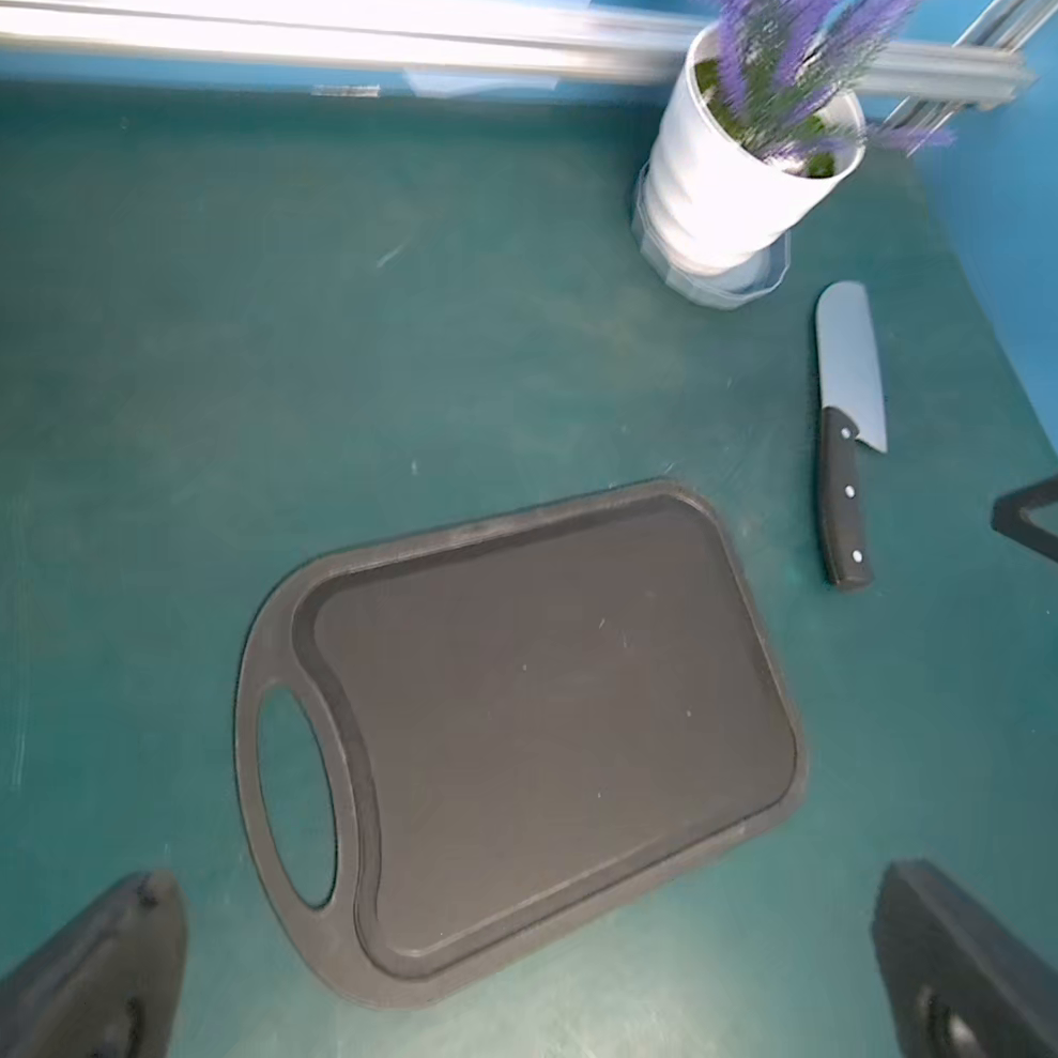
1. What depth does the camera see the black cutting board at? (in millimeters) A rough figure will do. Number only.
392
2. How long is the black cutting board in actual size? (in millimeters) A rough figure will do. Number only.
304
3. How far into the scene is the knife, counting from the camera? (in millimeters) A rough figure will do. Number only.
549
